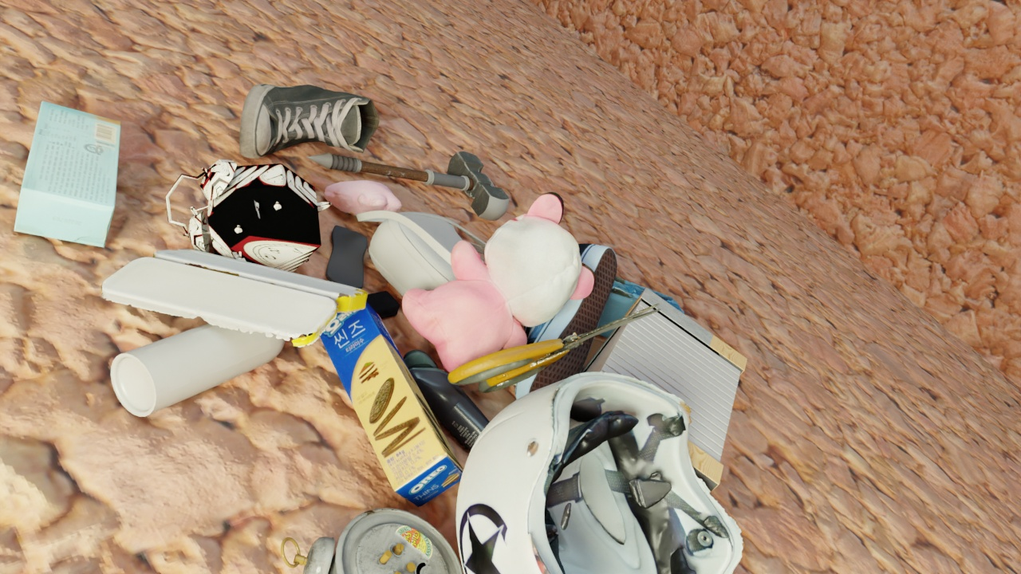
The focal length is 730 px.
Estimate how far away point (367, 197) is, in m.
0.946
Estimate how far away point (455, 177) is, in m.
1.099
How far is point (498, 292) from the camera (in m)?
0.753
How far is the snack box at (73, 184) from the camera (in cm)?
72.0
